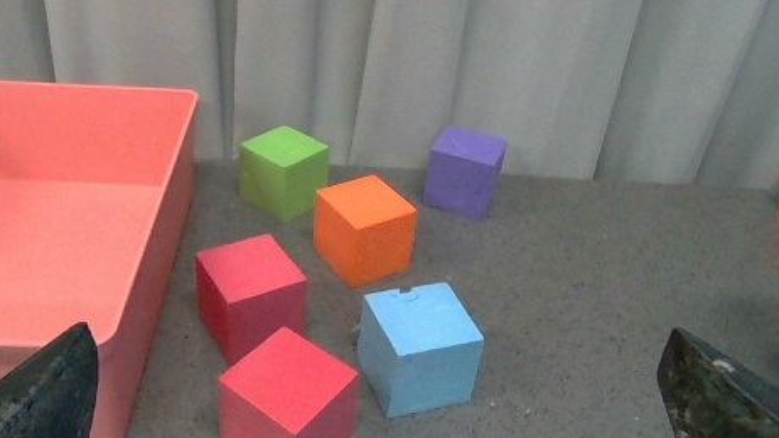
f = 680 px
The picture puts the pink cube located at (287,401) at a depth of 37.6 cm.
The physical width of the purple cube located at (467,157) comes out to 6.6 cm.
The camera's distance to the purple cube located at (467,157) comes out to 62.2 cm.
